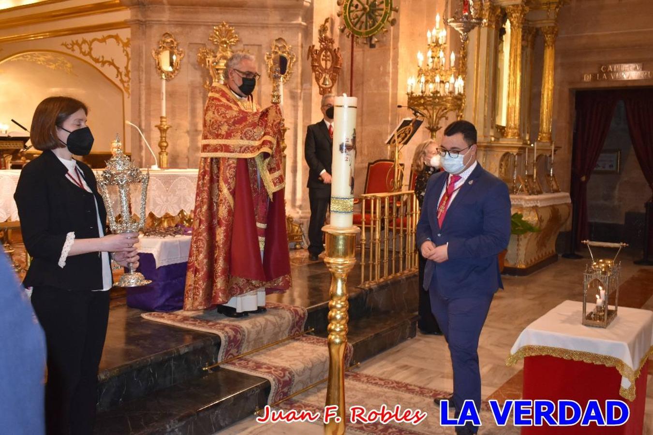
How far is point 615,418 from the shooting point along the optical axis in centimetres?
307

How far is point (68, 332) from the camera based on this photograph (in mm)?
2551

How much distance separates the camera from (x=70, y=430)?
267cm

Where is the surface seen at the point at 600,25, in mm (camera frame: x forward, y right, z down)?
(10516, 4343, -3040)

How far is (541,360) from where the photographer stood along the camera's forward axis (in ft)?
10.5

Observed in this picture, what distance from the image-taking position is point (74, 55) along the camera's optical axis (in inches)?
420

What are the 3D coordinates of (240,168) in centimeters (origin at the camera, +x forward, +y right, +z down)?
(453, -59, -33)

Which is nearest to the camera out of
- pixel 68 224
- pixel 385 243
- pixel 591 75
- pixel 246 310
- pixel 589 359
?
pixel 68 224

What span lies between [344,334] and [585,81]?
9.76m

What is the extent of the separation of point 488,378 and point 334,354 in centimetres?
273

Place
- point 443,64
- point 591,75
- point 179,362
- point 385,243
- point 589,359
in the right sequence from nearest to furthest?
point 589,359 → point 179,362 → point 385,243 → point 443,64 → point 591,75

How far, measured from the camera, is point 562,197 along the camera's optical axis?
33.3ft

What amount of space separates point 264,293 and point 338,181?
2798mm

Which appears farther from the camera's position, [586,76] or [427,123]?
[586,76]

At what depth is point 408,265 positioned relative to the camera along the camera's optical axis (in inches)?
259

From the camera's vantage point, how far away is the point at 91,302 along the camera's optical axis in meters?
2.66

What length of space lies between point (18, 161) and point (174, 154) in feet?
5.96

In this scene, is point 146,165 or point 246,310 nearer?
point 246,310

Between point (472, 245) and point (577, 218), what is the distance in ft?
28.3

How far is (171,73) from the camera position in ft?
26.3

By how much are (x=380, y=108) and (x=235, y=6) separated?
241 centimetres

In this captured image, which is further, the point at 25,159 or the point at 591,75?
the point at 591,75

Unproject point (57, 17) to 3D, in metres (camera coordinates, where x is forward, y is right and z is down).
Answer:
(10.80, -4.38, -3.26)
